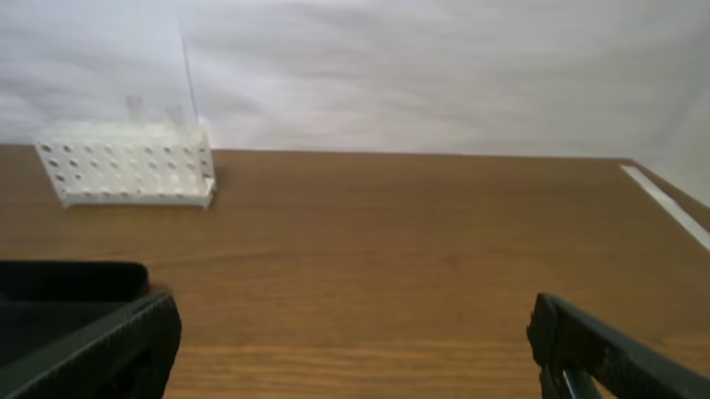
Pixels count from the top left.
Question: What forward distance along the approach axis separates the fingertips from the rack at pixel (128,165) (cm)? No need to be exact. Answer in JSON.
Answer: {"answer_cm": 30}

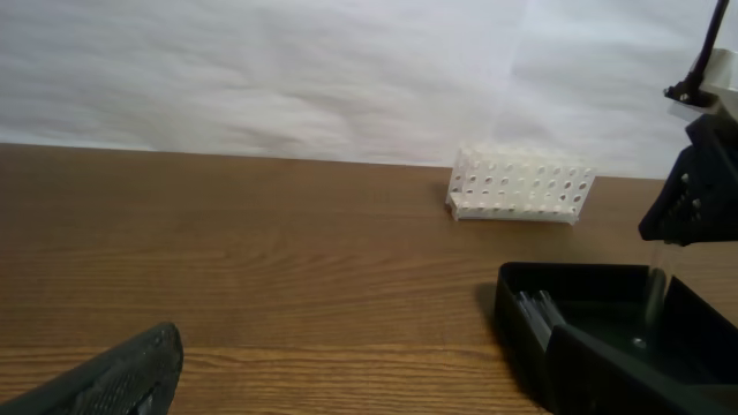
Question: What forward distance along the approach axis separates the fingertips from the tube at pixel (655,285) (cm)? No need to be exact. Answer in JSON.
Answer: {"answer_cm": 20}

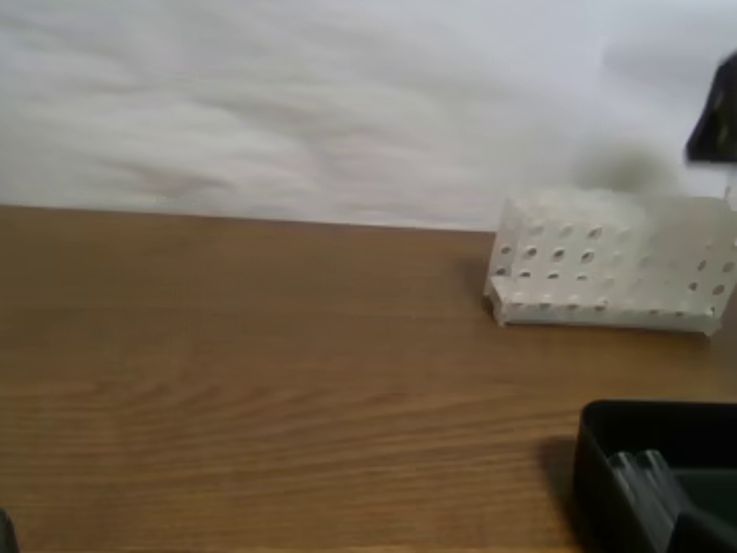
Question: What forward distance along the approach axis separates the fingertips from the rack at pixel (623,263) (cm)? No need to be exact. Answer in JSON.
Answer: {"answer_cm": 38}

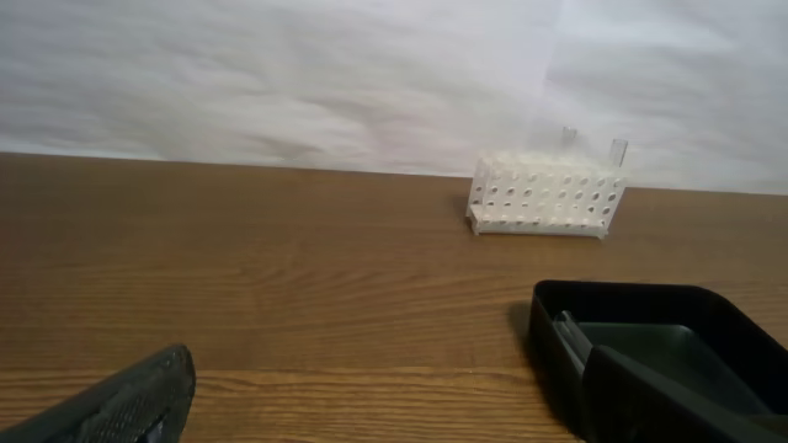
Question: What forward distance along the approach axis separates the fingertips from the tray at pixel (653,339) (cm)? No need to be exact. Answer in JSON.
Answer: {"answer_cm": 21}

